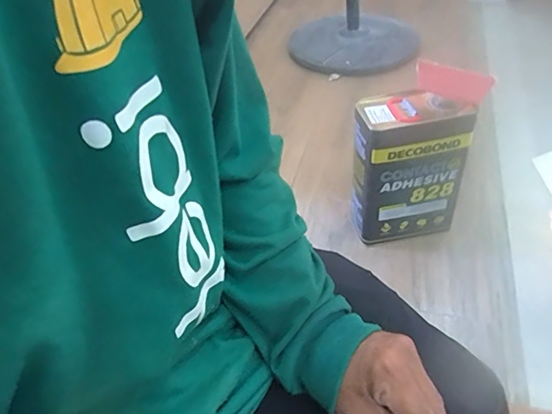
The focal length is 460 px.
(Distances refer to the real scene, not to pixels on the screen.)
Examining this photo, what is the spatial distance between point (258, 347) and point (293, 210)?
4.47 inches

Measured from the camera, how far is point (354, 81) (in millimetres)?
1196

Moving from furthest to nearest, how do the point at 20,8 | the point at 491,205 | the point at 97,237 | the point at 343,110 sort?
the point at 343,110 > the point at 491,205 > the point at 97,237 > the point at 20,8

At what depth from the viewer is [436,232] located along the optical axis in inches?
30.86

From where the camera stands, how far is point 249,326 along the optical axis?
36.5 cm

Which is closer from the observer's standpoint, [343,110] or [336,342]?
[336,342]

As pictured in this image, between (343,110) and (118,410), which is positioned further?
(343,110)

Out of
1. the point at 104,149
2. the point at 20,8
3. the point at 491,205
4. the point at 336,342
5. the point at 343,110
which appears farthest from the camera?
the point at 343,110

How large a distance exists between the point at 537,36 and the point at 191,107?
1.475 meters

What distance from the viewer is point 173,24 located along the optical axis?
9.58 inches

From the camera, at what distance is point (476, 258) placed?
29.71 inches

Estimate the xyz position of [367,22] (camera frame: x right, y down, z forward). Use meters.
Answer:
(0.266, -0.538, 1.355)

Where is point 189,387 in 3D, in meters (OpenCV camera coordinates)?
(-0.060, 0.126, 0.324)

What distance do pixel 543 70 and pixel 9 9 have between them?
5.094ft

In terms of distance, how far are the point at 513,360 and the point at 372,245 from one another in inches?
10.67

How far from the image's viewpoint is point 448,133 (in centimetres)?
66.2

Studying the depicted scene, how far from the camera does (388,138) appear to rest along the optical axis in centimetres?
65.6

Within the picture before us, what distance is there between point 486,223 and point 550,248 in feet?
0.354

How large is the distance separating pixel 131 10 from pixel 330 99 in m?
1.014

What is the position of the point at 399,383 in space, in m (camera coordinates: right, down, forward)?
(0.085, 0.120, 0.316)

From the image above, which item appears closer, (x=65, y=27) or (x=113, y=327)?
(x=65, y=27)

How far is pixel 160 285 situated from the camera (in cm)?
26.4

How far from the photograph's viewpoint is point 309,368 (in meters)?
0.355
